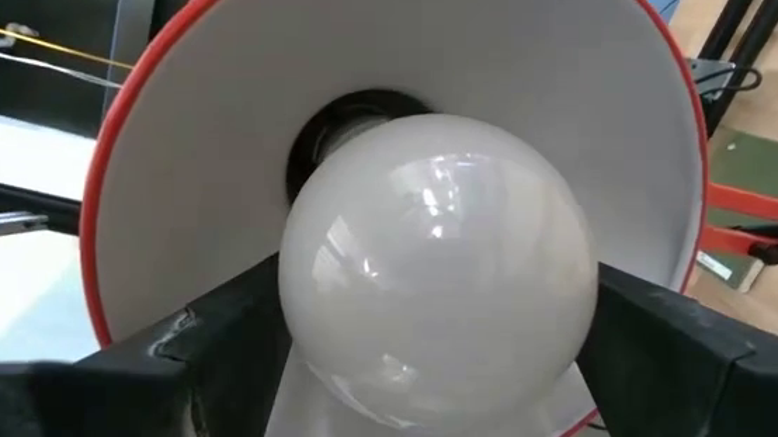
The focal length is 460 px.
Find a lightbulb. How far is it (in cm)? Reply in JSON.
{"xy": [436, 266], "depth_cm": 7.3}
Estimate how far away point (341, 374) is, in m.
0.075
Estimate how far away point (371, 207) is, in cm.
7.7
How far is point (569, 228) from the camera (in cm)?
7.9
